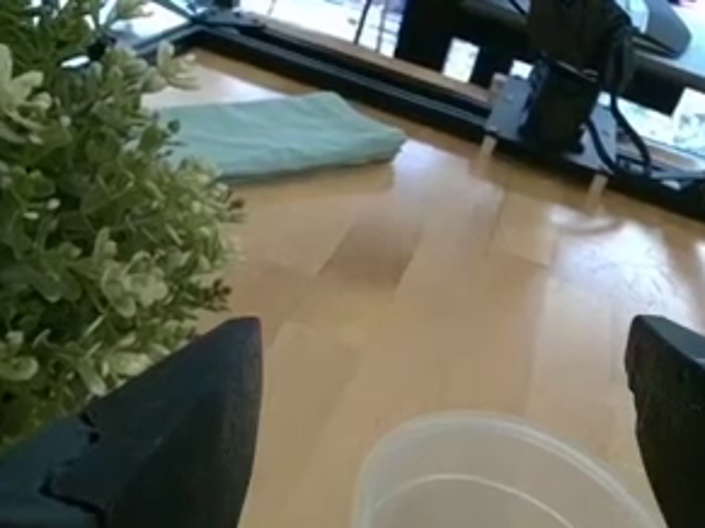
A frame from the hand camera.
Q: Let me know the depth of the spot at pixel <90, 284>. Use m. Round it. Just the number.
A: 0.20
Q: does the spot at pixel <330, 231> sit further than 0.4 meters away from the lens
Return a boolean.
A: true
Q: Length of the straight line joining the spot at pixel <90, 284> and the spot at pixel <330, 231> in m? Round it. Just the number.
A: 0.35
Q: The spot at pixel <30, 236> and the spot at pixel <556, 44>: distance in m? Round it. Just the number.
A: 0.59
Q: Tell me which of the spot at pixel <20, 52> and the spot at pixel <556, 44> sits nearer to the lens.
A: spot at pixel <20, 52>
